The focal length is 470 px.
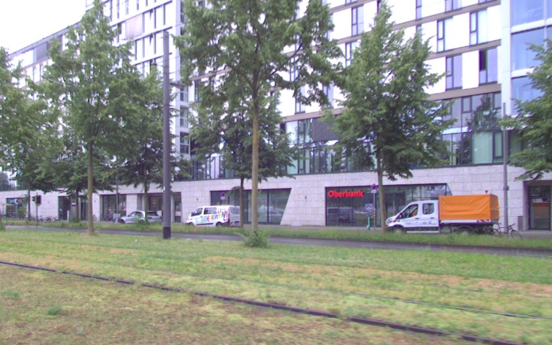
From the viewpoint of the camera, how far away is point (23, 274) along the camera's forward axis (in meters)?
9.33

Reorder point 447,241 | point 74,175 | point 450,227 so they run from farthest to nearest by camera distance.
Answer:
1. point 74,175
2. point 450,227
3. point 447,241

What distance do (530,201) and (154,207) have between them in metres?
42.2

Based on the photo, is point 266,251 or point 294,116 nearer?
point 266,251

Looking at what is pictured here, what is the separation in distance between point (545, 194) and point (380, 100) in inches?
843

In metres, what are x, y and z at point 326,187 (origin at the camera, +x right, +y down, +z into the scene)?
(4.43, 1.41, 42.92)

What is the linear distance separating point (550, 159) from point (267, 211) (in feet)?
93.3

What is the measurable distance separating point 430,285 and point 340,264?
2.99 metres

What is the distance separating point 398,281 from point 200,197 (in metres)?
43.7

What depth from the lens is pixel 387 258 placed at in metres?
12.8

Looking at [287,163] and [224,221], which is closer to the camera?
[287,163]

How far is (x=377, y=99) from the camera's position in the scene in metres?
25.4

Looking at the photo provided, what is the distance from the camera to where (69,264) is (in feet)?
35.8

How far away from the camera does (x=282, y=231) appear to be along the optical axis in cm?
2931

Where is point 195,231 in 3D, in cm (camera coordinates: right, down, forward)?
(-573, 411, 3252)

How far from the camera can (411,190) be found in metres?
39.3

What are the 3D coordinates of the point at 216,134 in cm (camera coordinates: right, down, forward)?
(-396, -243, 3043)

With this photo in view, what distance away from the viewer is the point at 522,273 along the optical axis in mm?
10148

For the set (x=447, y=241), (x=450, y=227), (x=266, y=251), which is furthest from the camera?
(x=450, y=227)

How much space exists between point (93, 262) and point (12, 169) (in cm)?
4428

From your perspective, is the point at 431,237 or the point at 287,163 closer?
the point at 431,237

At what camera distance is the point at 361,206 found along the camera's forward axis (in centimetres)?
4494

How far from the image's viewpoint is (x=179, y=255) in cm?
1336
